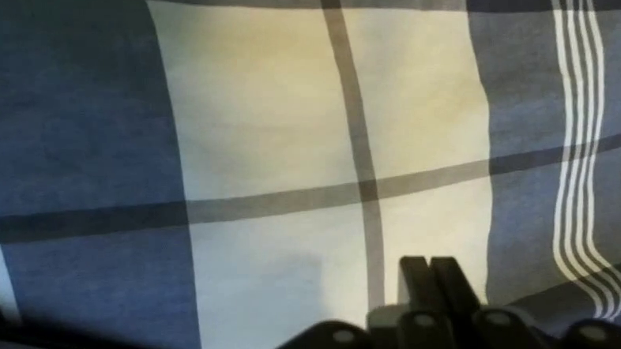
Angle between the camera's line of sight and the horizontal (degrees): 60
